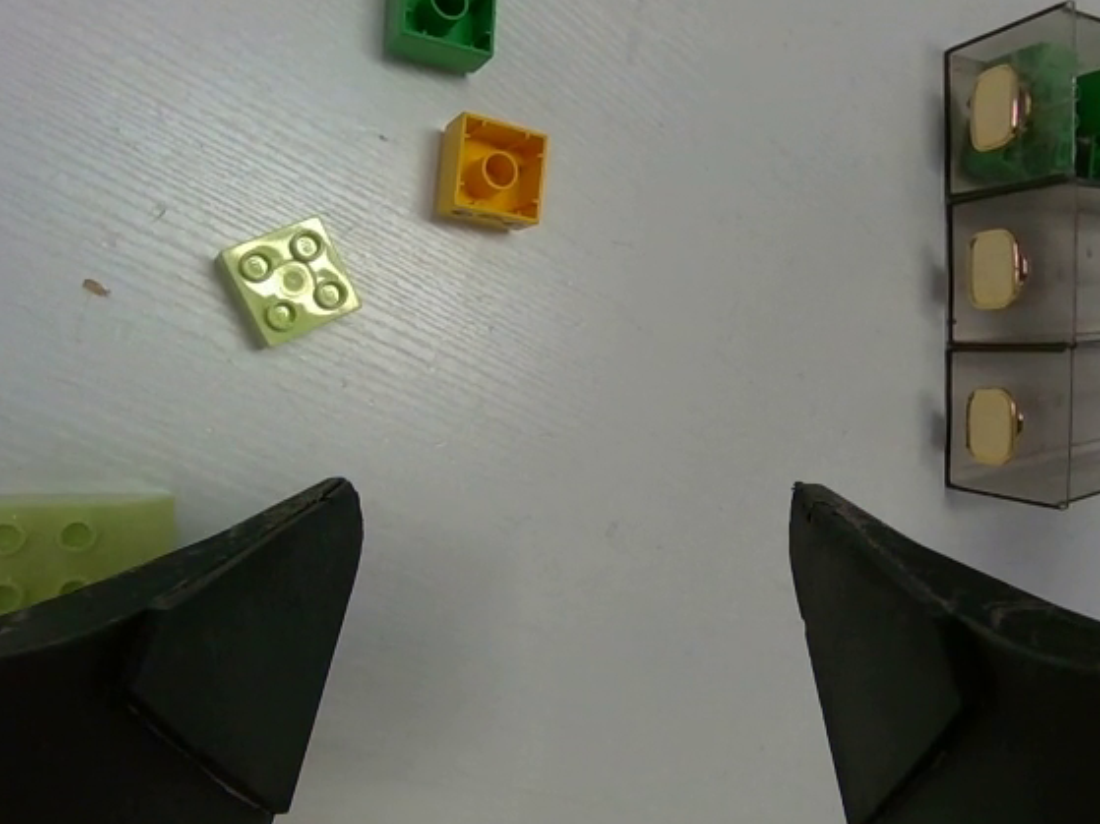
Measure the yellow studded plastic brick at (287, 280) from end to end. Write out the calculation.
Real span ≈ 3.3 cm
Edge pixels: (240, 304), (339, 256)
Span in pixels = √((339 − 240)² + (304 − 256)²) = 110 px
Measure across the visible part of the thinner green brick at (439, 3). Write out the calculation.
Real span ≈ 3.5 cm
Edge pixels: (389, 0), (495, 8)
Span in pixels = √((495 − 389)² + (8 − 0)²) = 106 px
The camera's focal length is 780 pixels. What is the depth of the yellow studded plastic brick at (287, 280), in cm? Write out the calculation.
Distance from the camera = focal length × real span ÷ span in pixels = 780 × 3.3 ÷ 110 = 23.4 cm
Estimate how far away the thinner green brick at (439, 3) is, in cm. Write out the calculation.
Distance from the camera = focal length × real span ÷ span in pixels = 780 × 3.5 ÷ 106 = 25.8 cm
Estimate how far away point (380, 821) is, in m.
0.28
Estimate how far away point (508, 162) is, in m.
0.27
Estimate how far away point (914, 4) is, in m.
0.39
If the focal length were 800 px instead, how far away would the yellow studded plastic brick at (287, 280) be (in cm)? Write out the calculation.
Distance from the camera = focal length × real span ÷ span in pixels = 800 × 3.3 ÷ 110 = 24.0 cm
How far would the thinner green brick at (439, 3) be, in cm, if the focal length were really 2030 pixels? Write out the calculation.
Distance from the camera = focal length × real span ÷ span in pixels = 2030 × 3.5 ÷ 106 = 67.0 cm
